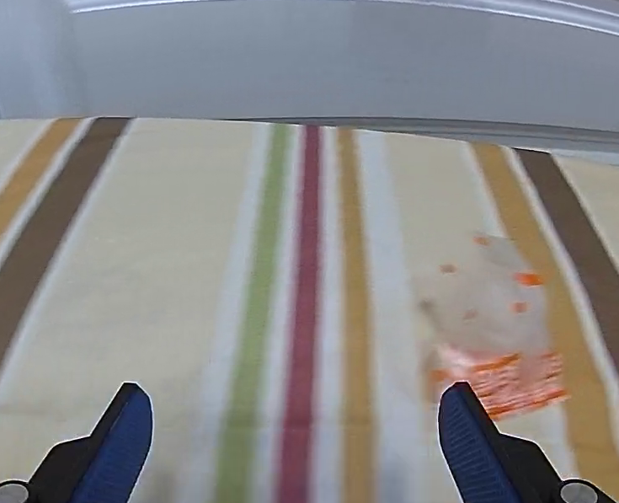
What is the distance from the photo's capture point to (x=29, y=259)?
236mm

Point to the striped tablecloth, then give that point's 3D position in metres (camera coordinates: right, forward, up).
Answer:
(1,307), at (-0.144, 0.211, -0.026)

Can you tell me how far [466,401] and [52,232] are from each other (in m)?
0.227

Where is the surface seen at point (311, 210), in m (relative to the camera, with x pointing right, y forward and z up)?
(0.001, 0.273, 0.022)

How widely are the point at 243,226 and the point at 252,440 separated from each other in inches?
4.63

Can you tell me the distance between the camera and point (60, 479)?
0.249ft

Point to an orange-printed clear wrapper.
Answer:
[497,327]

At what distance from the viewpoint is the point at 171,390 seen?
18.8 centimetres

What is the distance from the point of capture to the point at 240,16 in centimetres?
39.9

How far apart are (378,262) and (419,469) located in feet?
0.346

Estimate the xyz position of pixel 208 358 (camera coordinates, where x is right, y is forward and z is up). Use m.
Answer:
(-0.040, 0.200, -0.042)

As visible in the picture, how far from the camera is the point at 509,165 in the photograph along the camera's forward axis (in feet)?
1.041

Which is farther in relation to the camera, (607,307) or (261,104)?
(261,104)

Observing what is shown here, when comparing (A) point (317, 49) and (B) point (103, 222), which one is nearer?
(B) point (103, 222)

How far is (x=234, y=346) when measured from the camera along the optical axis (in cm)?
20.6

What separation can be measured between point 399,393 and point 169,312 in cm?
10.2

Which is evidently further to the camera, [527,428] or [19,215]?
[19,215]

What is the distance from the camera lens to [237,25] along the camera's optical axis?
40.4 centimetres

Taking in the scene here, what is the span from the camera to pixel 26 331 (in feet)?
0.667
